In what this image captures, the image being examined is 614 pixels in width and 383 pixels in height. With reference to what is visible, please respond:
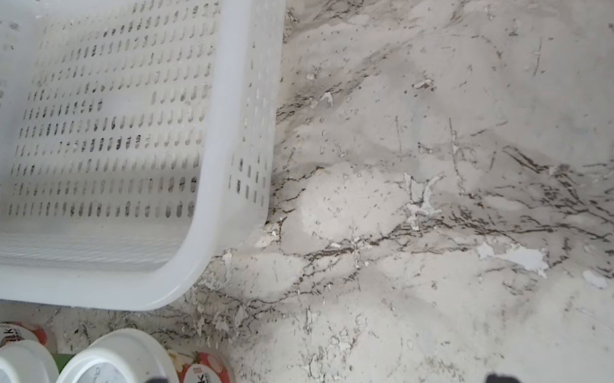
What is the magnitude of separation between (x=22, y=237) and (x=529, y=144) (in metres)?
0.360

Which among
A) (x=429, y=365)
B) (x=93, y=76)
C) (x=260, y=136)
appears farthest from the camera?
(x=93, y=76)

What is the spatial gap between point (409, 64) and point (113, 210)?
0.762 ft

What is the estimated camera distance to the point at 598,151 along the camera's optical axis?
215 millimetres

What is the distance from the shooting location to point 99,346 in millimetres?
224

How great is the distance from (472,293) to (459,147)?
0.071m

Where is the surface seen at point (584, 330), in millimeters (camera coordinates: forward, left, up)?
(207, -126, -58)

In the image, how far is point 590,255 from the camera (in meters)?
0.210

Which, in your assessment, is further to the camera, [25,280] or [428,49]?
[428,49]

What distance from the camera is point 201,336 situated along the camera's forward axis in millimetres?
292

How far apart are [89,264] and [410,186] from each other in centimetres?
17.0

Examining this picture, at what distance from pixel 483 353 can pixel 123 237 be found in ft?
0.788

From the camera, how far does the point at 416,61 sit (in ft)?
0.860

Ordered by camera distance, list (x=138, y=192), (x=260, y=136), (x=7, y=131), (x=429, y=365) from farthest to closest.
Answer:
(x=7, y=131) → (x=138, y=192) → (x=260, y=136) → (x=429, y=365)

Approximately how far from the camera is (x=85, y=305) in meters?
0.199

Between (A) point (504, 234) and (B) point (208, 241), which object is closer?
(B) point (208, 241)

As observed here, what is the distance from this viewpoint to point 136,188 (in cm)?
33.4

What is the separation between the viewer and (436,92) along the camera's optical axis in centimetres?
25.4

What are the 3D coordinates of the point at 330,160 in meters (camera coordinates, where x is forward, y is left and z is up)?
(0.275, -0.015, 0.019)

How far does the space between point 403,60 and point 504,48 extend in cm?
5.6

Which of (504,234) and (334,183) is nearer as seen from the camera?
(504,234)

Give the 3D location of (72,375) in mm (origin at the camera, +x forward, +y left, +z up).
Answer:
(229, 113, -82)

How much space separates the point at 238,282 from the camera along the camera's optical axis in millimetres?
287
